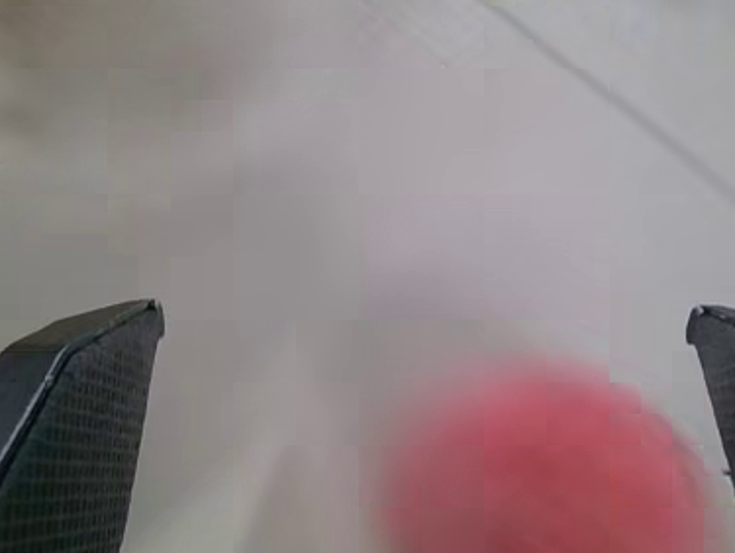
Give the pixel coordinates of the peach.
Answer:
[547, 532]

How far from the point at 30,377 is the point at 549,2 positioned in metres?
0.23

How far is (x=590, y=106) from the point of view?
0.24 m

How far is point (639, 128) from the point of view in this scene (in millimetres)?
245

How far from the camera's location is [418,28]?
22.8 centimetres

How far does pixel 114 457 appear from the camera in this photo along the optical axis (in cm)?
8.4

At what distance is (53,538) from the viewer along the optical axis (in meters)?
0.07

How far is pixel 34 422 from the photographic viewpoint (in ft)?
0.21

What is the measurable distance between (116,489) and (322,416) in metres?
0.07

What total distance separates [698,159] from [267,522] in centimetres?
18.5

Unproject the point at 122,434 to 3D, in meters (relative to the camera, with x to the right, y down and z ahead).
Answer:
(-0.028, 0.018, 0.087)

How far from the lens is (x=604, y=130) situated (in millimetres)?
237

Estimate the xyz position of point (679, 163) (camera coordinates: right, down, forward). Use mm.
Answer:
(97, -35, 244)

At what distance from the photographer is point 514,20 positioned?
248mm
